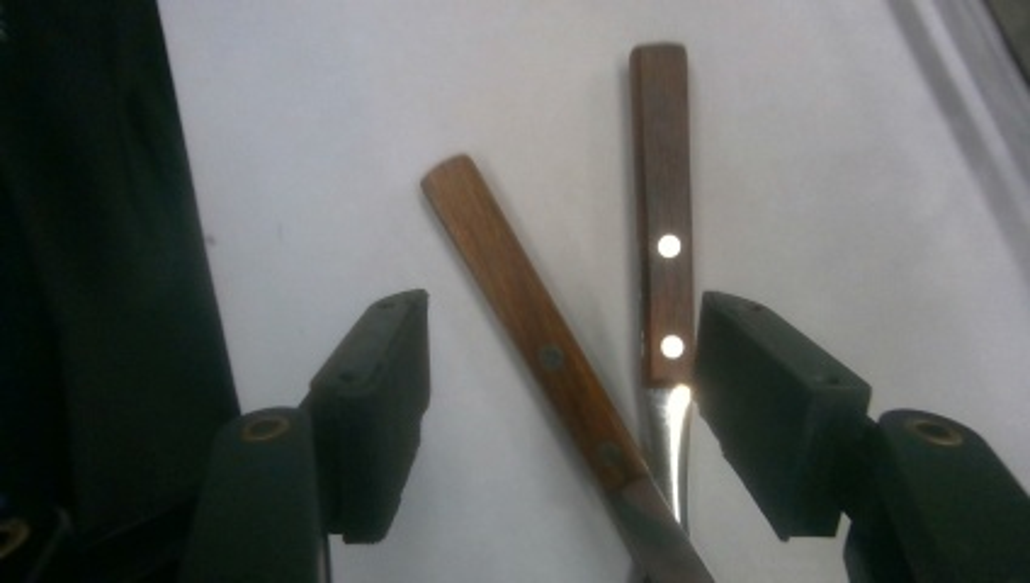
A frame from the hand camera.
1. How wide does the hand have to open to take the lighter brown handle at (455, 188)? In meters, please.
0.014 m
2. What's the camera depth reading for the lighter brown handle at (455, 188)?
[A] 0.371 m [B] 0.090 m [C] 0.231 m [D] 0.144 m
[D] 0.144 m
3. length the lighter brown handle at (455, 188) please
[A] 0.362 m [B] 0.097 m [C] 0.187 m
[B] 0.097 m
